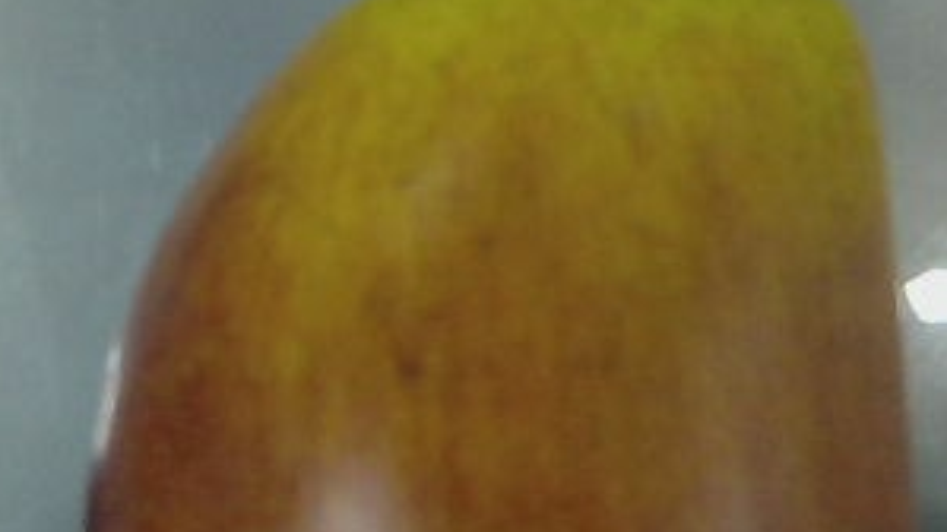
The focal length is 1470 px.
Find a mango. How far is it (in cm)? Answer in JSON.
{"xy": [505, 530], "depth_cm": 10.0}
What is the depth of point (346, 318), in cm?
10.3
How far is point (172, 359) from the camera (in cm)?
11.2
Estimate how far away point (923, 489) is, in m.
0.150
